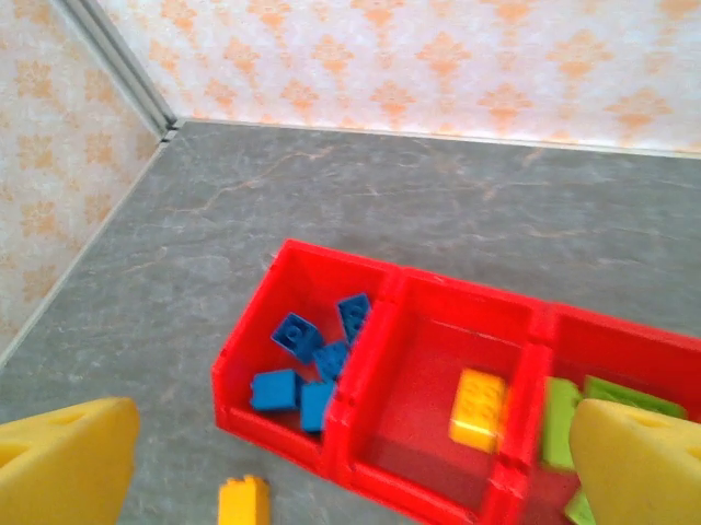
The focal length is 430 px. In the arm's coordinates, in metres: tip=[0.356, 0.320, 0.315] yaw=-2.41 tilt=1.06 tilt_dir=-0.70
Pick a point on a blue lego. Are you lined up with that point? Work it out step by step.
Blue lego: at (298, 336)
Going straight down, the gripper lands at: (443, 503)
Gap right in the image ~ -0.118 m
Gap up in the image ~ 0.141 m
Image right, in the arm's axes = (cos(yaw), sin(yaw)) = (cos(-2.41), sin(-2.41)) = (-0.744, -0.668)
Image up, in the arm's axes = (-sin(yaw), cos(yaw)) = (0.668, -0.744)
Move = gap right * image right + gap up * image up = -0.118 * (-0.744, -0.668) + 0.141 * (0.668, -0.744) = (0.182, -0.026) m
New position = tip + move = (0.356, 0.320) + (0.182, -0.026) = (0.538, 0.294) m
Distance to move = sqrt(0.182**2 + (-0.026)**2) = 0.184 m
Lined up (within 0.02 m)? 0.184 >= 0.02, so no
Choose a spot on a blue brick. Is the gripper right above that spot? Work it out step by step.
Blue brick: at (318, 394)
Going straight down, the gripper lands at: (443, 503)
Gap right in the image ~ -0.099 m
Gap up in the image ~ 0.087 m
Image right, in the arm's axes = (cos(yaw), sin(yaw)) = (cos(-2.41), sin(-2.41)) = (-0.744, -0.668)
Image up, in the arm's axes = (-sin(yaw), cos(yaw)) = (0.668, -0.744)
Move = gap right * image right + gap up * image up = -0.099 * (-0.744, -0.668) + 0.087 * (0.668, -0.744) = (0.132, 0.001) m
New position = tip + move = (0.356, 0.320) + (0.132, 0.001) = (0.488, 0.321) m
Distance to move = sqrt(0.132**2 + 0.001**2) = 0.132 m
Lined up (within 0.02 m)? 0.132 >= 0.02, so no
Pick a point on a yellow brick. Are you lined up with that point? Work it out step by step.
Yellow brick: at (475, 418)
Going straight down, the gripper lands at: (443, 503)
Gap right in the image ~ 0.032 m
Gap up in the image ~ 0.061 m
Image right, in the arm's axes = (cos(yaw), sin(yaw)) = (cos(-2.41), sin(-2.41)) = (-0.744, -0.668)
Image up, in the arm's axes = (-sin(yaw), cos(yaw)) = (0.668, -0.744)
Move = gap right * image right + gap up * image up = 0.032 * (-0.744, -0.668) + 0.061 * (0.668, -0.744) = (0.017, -0.067) m
New position = tip + move = (0.356, 0.320) + (0.017, -0.067) = (0.373, 0.253) m
Distance to move = sqrt(0.017**2 + (-0.067)**2) = 0.069 m
Lined up (within 0.02 m)? 0.069 >= 0.02, so no
